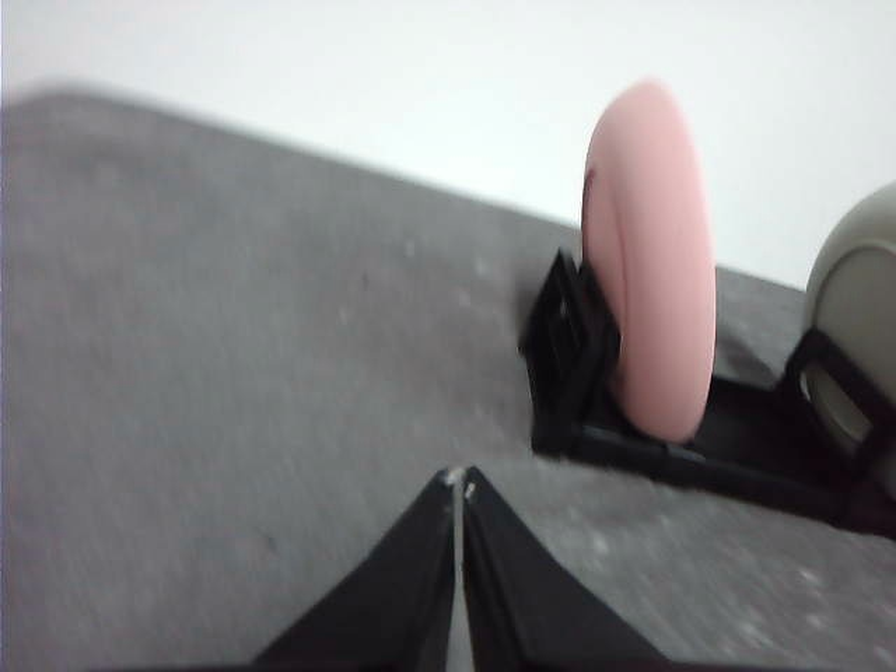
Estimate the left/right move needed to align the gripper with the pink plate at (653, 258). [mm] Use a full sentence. Lining my fingers up with the pink plate takes a sideways move of 83mm to the right.
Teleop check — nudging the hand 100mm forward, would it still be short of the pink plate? yes
